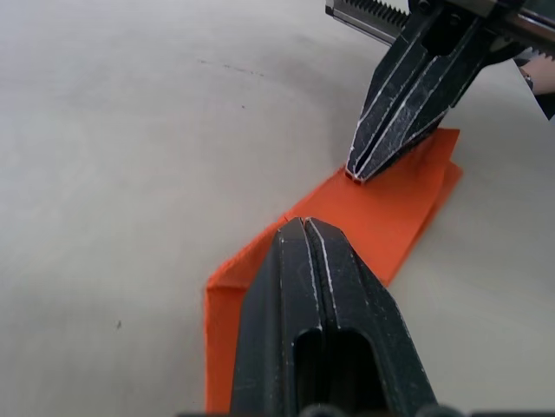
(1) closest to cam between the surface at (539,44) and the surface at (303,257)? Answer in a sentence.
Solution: Comparing the surface at (539,44) with the surface at (303,257), the nearer to the camera is the surface at (303,257).
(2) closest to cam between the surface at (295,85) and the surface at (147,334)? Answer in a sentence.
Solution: Comparing the surface at (295,85) with the surface at (147,334), the nearer to the camera is the surface at (147,334).
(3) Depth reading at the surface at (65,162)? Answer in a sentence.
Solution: The z-distance from the camera to the surface at (65,162) is 10.5 centimeters.
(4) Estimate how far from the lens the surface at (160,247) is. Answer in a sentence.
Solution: Relative to the camera, the surface at (160,247) sits at a depth of 9.5 centimeters.
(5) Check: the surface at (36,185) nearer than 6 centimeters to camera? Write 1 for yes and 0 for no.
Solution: 0
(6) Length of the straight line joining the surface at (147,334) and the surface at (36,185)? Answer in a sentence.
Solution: The actual distance between the surface at (147,334) and the surface at (36,185) is close to 5.6 centimeters.
